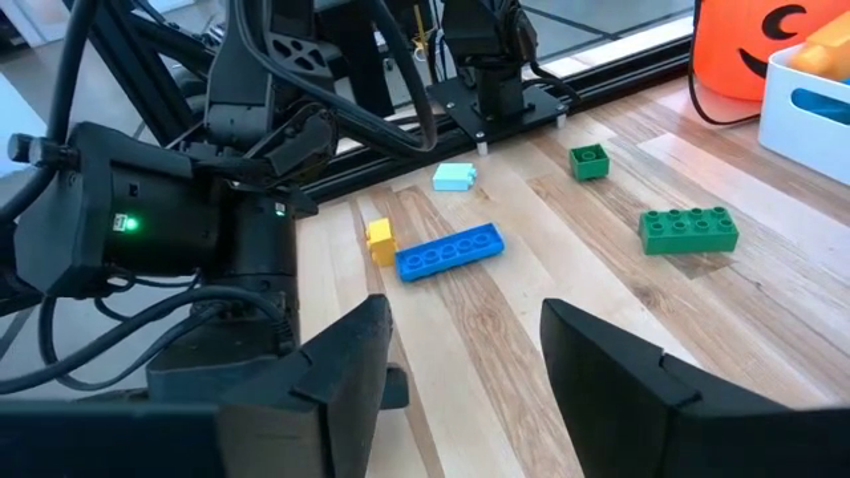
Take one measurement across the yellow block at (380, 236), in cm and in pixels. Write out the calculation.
Physical size ≈ 4.4 cm
Endpoints: (379, 219), (383, 266)
Size in pixels = √((383 − 379)² + (266 − 219)²) = 47 px
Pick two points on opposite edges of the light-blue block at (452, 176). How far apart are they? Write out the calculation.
Physical size ≈ 4.7 cm
Endpoints: (433, 176), (476, 176)
Size in pixels = 476 − 433 = 43 px
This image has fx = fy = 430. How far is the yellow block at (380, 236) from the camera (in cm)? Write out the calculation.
Depth = focal length × physical size ÷ size in pixels = 430 × 4.4 ÷ 47 = 40.3 cm
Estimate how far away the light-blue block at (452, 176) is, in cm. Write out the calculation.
Depth = focal length × physical size ÷ size in pixels = 430 × 4.7 ÷ 43 = 47.0 cm
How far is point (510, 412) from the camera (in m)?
0.279
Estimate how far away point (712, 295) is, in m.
0.312
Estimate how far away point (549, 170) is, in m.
0.473
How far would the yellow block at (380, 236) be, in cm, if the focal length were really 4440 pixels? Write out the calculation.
Depth = focal length × physical size ÷ size in pixels = 4440 × 4.4 ÷ 47 = 415.7 cm
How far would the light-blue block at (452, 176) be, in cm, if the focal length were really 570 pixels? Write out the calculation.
Depth = focal length × physical size ÷ size in pixels = 570 × 4.7 ÷ 43 = 62.3 cm
